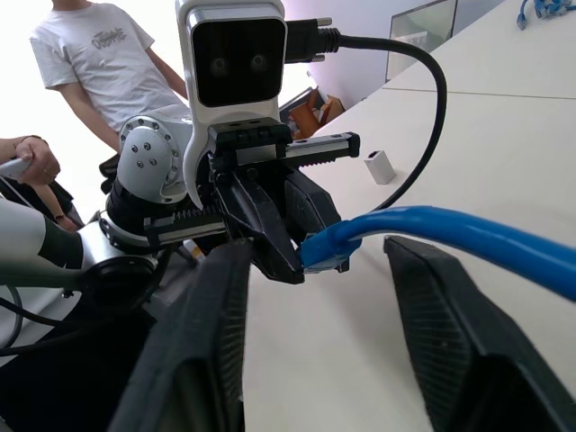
| estimated depth of the white coupler located at <379, 166> | 394 mm |
| camera proximity the point at <128, 207> vs the person located at <98, 64> | The point at <128, 207> |
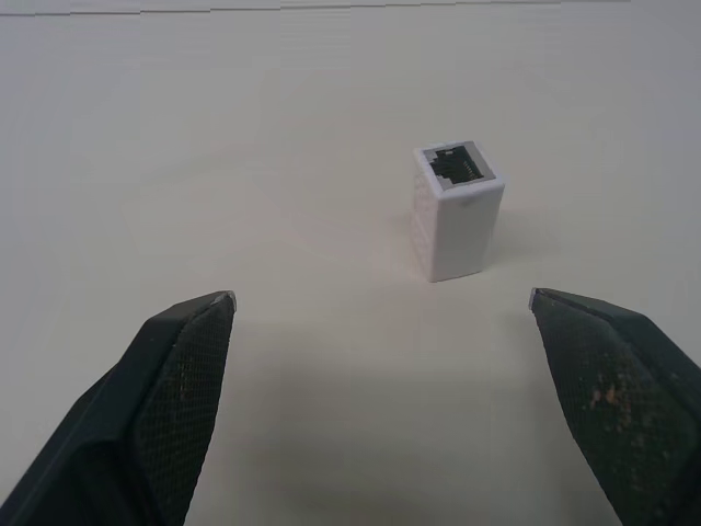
| estimated depth of the coupler located at <457, 212> | 110 mm |
| camera proximity the point at <656, 422> vs the point at <482, 253> | The point at <656, 422> |
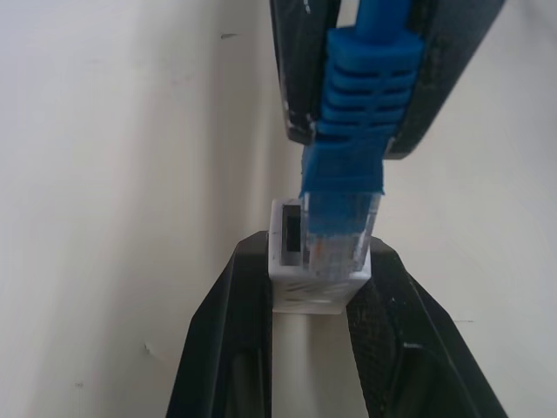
| estimated depth of the white coupler located at <296, 293> | 77 mm |
| camera proximity the point at <256, 302> vs the point at <104, 206> | The point at <256, 302> |
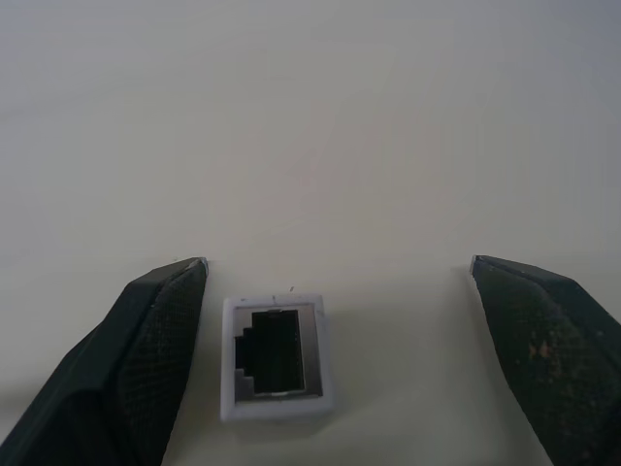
| estimated depth of the point at <544, 382> | 70 mm |
